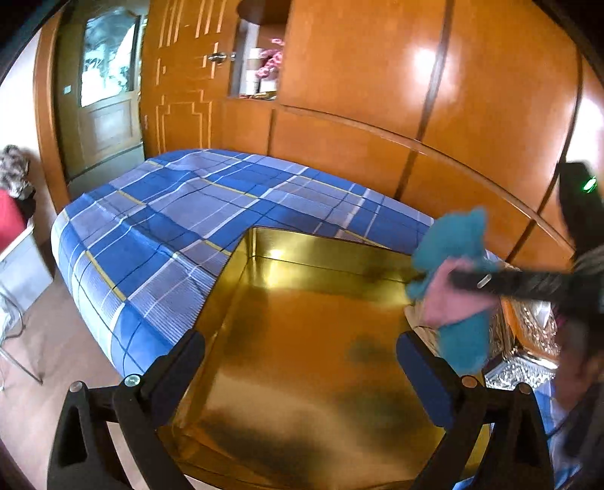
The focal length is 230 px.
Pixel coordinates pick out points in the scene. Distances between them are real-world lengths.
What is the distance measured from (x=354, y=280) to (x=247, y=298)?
14.5 centimetres

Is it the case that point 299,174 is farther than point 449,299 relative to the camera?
Yes

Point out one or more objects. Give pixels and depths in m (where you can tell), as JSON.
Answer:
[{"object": "gold box", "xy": [302, 320], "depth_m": 0.261}, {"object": "door", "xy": [105, 94]}, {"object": "blue plaid sheet", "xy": [170, 211], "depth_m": 0.378}, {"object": "bear", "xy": [453, 264], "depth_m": 0.174}]

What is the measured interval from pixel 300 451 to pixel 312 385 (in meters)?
0.07

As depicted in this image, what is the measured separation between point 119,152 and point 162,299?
134.64 inches

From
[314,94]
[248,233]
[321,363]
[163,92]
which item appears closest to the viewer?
[321,363]

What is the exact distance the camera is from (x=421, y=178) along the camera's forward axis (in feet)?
1.59

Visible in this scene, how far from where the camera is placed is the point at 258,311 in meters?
0.26

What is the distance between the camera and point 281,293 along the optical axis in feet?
0.93

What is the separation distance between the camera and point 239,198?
44.0 centimetres

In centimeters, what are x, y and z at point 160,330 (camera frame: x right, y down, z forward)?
(-15.5, 7.5, 21.6)

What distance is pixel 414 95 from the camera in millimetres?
376

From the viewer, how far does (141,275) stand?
0.864ft

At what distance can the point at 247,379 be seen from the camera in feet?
0.66

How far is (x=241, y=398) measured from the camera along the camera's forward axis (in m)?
0.19

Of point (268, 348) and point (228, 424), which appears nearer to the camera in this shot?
point (228, 424)

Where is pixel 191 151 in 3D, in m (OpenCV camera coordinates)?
(-0.348, -0.359, 0.627)

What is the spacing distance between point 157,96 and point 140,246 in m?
1.54
